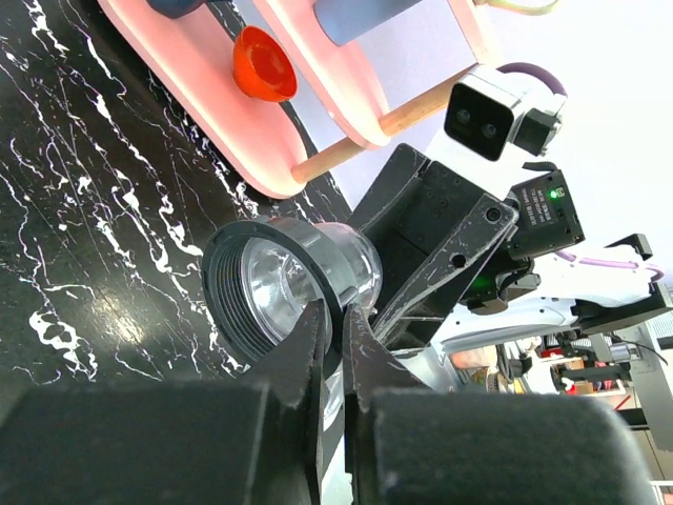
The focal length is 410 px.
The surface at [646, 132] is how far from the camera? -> Maybe 0.662 meters.
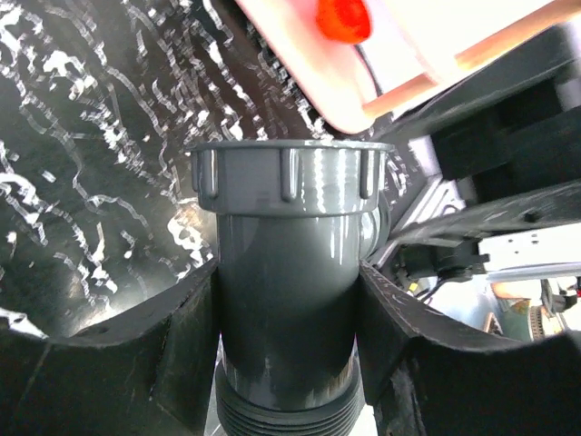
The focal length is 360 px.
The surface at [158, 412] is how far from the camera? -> Maybe 0.075 meters.
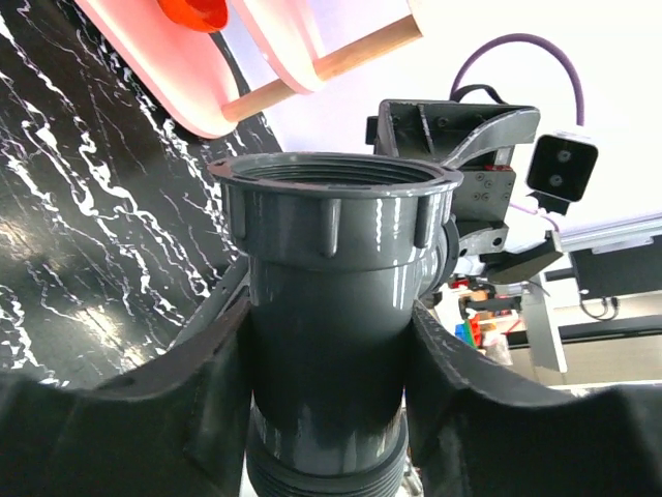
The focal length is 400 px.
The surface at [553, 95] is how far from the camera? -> Maybe 0.708 meters.
